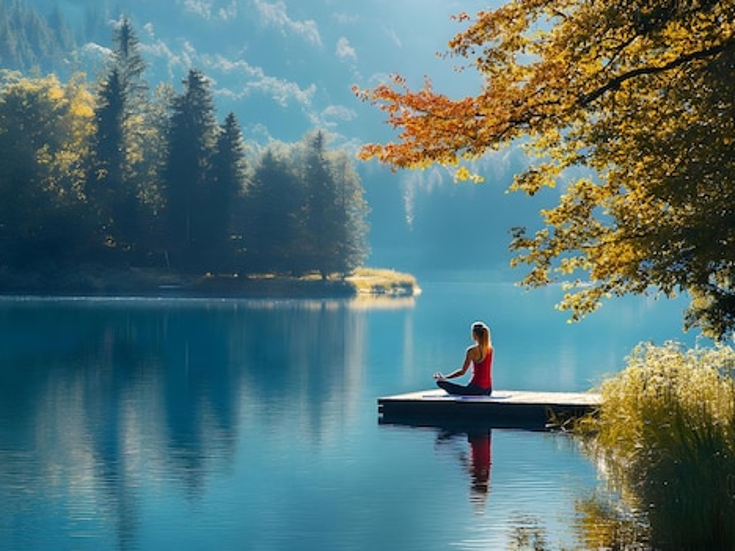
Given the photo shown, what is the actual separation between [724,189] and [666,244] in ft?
3.17

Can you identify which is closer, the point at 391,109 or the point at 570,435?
the point at 391,109

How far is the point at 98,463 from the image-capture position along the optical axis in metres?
25.0

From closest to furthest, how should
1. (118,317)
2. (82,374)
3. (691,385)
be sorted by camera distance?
1. (691,385)
2. (82,374)
3. (118,317)

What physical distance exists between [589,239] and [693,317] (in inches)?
71.5

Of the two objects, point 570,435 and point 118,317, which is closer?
point 570,435

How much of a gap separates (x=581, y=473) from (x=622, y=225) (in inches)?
253

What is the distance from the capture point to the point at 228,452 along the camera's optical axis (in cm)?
2699

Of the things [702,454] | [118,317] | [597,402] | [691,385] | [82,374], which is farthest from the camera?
[118,317]

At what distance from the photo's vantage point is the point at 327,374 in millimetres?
45526

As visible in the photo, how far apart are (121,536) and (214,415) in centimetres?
1513

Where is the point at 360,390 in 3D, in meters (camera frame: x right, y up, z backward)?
(-0.21, -3.39, -40.66)

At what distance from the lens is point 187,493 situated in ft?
72.3

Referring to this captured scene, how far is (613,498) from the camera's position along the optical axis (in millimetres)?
20157

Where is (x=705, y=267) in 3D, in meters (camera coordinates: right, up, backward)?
(4.23, 0.10, -17.18)

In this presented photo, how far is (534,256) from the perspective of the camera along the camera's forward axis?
18839 mm

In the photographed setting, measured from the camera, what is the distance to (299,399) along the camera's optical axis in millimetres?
37429

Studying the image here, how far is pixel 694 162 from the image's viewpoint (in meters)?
16.3

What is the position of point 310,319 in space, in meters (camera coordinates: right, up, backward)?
(-3.29, -2.52, -78.86)

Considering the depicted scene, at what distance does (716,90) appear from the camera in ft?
53.7

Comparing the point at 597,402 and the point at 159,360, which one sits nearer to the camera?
the point at 597,402

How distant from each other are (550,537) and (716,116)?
584cm

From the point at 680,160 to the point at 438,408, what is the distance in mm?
14598
